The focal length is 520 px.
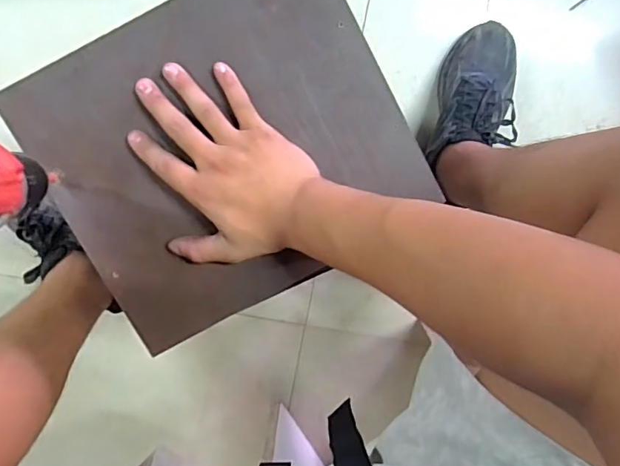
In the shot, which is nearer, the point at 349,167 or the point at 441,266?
the point at 441,266

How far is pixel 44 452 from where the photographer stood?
0.847m

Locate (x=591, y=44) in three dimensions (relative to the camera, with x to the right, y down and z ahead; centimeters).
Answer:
(42.0, -28.1, 72.6)

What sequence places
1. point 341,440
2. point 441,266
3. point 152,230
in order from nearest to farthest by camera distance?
point 441,266, point 152,230, point 341,440

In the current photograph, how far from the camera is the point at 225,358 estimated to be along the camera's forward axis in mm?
856

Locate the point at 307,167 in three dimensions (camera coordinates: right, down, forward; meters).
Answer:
(-0.002, -0.055, 0.431)

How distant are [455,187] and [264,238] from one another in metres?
0.314

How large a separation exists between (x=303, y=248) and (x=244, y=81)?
0.153 m

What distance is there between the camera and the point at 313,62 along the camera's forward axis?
43.2 cm

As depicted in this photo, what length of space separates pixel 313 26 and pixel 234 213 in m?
0.170

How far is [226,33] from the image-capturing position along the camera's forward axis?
0.426 metres

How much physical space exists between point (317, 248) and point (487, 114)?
0.402 metres

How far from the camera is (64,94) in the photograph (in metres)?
0.440

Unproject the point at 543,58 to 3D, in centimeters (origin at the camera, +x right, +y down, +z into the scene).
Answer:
(34.4, -25.7, 72.3)

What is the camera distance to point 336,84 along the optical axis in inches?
17.11

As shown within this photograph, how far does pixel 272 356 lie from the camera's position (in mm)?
849

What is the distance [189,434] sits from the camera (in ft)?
2.836

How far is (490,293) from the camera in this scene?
0.243 meters

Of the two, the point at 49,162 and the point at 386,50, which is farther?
the point at 386,50

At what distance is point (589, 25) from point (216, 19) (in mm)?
590

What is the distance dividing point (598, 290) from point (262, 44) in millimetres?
328

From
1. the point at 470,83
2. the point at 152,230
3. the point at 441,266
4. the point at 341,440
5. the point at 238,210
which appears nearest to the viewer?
the point at 441,266

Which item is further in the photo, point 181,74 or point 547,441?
point 181,74
